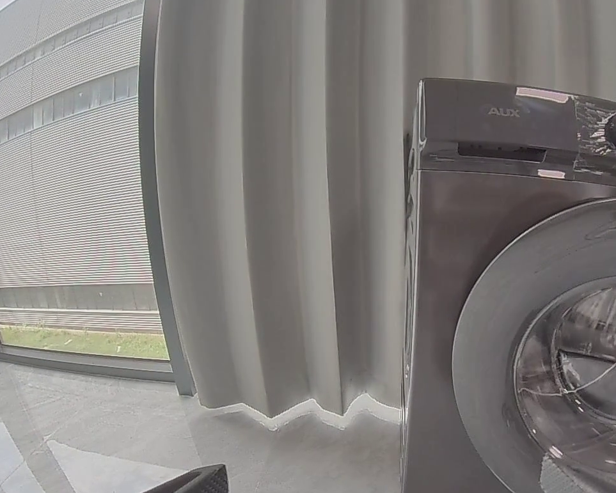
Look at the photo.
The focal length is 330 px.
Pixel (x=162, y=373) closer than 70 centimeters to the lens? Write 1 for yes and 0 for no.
0
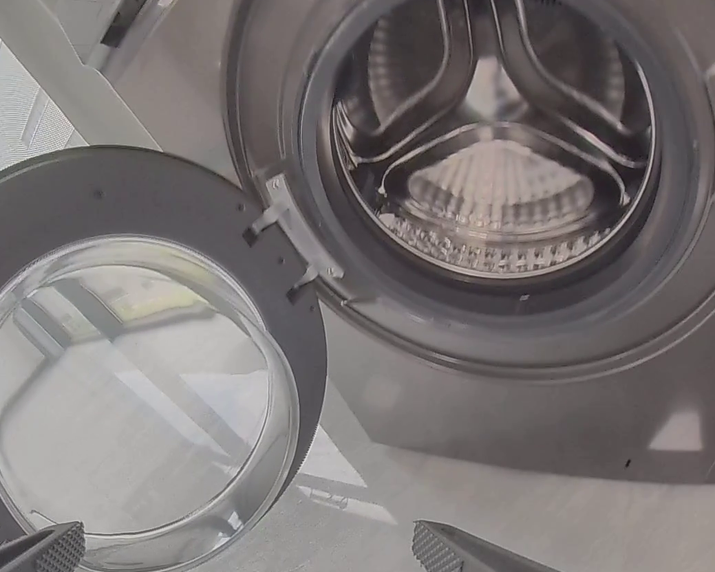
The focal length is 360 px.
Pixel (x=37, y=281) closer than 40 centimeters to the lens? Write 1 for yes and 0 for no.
1
